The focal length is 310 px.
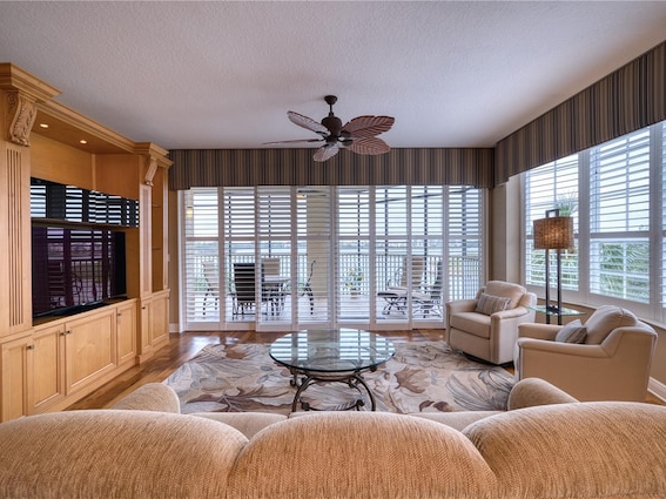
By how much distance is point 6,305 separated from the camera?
2122 millimetres

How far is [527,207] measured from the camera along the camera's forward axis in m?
4.36

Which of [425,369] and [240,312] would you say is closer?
[425,369]

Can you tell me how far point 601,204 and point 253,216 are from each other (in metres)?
4.31

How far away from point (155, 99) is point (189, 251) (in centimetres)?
240

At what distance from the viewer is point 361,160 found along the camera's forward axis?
15.4 ft

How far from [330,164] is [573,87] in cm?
288

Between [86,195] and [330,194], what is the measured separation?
295 cm

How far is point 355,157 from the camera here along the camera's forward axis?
4681 millimetres

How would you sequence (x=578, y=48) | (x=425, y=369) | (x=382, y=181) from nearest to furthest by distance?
(x=578, y=48)
(x=425, y=369)
(x=382, y=181)

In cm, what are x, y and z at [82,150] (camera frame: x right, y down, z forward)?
(-277, -109, 345)

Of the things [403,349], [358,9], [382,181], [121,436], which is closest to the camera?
[121,436]

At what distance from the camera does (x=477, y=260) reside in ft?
15.9

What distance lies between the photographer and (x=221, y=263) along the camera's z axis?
4.80m

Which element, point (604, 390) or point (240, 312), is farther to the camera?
point (240, 312)

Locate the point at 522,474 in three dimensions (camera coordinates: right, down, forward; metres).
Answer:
(0.36, 0.43, 0.60)

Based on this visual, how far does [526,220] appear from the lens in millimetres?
4377

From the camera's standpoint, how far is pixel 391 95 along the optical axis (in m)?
2.98

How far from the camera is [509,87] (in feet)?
9.41

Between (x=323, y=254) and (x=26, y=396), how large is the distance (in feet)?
11.2

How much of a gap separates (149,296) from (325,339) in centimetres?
231

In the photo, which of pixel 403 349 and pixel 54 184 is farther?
pixel 403 349

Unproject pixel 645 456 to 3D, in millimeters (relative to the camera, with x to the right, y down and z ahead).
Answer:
(618, 409, 620)
